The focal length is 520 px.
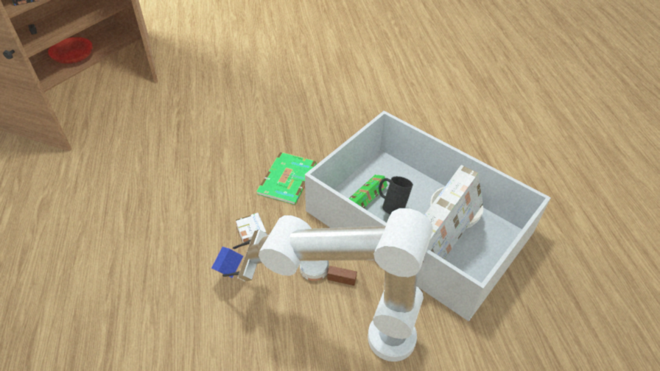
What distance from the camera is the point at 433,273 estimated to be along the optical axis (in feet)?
4.579

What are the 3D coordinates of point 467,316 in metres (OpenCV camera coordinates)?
(0.374, 0.358, 1.406)

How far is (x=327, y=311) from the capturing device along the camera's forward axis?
4.687 ft

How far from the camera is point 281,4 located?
258.4cm

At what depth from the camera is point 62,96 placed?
2.055m

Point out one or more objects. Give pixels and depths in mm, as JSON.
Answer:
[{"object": "block", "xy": [342, 275], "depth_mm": 1465}, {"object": "box", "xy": [249, 226], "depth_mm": 1588}]

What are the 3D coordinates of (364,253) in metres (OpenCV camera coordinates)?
(0.073, 0.143, 1.082)

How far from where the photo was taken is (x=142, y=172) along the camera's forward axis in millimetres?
1776

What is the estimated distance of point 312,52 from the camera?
2.294 meters

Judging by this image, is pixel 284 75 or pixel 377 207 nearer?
pixel 377 207

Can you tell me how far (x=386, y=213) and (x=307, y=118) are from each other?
1.784 ft

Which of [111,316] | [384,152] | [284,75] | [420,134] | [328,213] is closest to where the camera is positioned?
[111,316]

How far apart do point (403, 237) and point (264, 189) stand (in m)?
0.786

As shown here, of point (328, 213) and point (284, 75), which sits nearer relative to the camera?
point (328, 213)

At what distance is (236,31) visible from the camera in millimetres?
2404

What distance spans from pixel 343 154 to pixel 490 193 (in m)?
0.481

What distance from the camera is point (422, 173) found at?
179.2 centimetres

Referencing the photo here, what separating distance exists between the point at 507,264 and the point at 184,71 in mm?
1504
